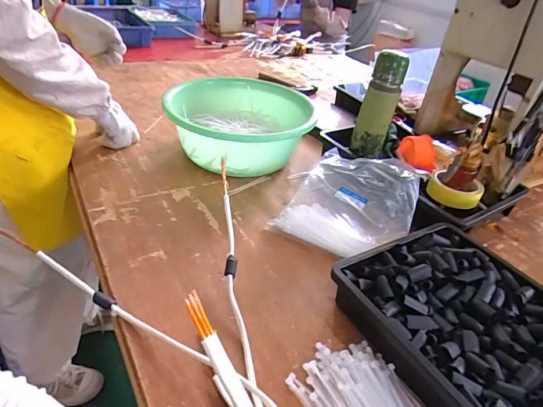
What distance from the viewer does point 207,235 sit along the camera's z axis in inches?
23.40

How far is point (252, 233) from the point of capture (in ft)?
2.023

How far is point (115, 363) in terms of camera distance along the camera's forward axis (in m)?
1.244

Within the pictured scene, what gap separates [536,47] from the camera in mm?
708

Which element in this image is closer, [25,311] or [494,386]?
[494,386]

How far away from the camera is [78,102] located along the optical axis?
2.119 feet

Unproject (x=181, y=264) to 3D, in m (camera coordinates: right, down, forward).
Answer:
(-0.131, 0.089, 0.539)

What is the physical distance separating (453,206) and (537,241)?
169 millimetres

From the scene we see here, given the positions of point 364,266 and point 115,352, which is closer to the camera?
point 364,266

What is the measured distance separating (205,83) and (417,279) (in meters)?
0.616

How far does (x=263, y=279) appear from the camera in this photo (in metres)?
0.538

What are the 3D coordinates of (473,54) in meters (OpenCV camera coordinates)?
(0.449, -0.333, 0.822)

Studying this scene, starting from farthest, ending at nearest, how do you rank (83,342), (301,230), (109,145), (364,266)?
(83,342), (109,145), (301,230), (364,266)

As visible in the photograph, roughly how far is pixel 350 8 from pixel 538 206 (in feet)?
5.309

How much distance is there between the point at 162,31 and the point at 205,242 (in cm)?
134.1

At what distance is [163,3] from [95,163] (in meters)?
1.763

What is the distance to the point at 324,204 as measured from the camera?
0.667 meters

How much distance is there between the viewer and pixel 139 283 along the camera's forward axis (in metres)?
0.500

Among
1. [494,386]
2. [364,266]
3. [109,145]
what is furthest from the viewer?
[109,145]

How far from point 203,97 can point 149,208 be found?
330mm

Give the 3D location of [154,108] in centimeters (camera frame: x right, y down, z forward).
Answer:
(-30.4, -24.5, 95.4)

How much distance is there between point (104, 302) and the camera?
459 mm

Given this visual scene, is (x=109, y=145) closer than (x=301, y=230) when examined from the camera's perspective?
No
